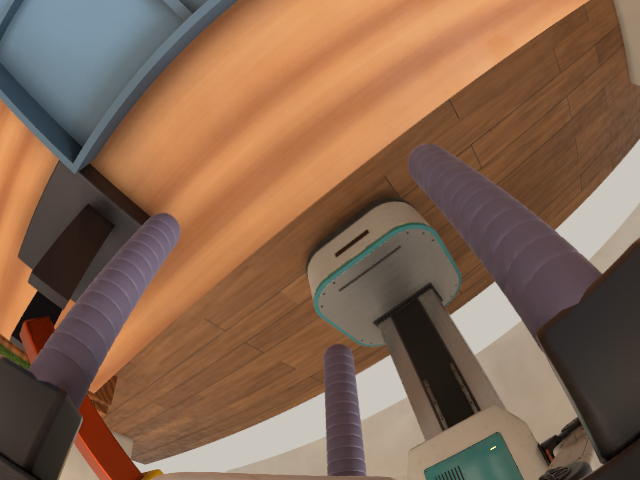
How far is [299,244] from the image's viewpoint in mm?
1187

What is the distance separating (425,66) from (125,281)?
213 millimetres

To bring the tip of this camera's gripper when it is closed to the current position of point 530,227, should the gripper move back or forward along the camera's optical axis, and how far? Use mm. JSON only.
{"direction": "back", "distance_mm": 92}

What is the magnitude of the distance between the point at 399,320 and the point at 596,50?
1675 mm

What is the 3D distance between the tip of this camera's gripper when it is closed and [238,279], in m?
1.145

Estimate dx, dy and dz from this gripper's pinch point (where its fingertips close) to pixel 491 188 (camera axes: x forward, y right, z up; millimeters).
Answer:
(-75, 47, 20)

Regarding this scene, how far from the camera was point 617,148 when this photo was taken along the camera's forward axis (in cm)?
122.8

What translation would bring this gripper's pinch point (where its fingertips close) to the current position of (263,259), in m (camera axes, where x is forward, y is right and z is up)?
(1.054, -0.217, -0.070)

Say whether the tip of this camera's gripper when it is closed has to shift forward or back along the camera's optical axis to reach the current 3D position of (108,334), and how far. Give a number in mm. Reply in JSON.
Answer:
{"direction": "back", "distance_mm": 71}

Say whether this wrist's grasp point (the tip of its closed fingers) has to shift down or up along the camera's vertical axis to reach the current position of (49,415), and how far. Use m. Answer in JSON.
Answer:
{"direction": "down", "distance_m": 0.031}

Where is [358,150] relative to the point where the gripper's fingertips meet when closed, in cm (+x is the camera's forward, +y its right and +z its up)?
(6.7, 3.3, 7.0)

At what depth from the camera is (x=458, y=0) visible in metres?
0.153

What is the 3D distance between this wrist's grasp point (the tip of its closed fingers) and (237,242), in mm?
106

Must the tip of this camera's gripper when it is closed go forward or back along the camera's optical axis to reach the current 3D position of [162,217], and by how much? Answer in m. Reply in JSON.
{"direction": "back", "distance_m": 0.023}

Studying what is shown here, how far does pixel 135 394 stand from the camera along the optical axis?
5.245ft

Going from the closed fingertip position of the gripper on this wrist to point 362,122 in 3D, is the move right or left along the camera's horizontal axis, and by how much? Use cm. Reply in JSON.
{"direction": "right", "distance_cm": 3.5}

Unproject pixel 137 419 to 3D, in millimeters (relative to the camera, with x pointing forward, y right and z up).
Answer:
(1799, -1417, -1393)

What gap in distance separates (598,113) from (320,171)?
6.098 feet

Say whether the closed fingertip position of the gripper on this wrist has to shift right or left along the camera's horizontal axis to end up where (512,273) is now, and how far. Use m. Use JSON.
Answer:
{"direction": "right", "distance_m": 0.041}

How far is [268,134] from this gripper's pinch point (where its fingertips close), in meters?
0.095
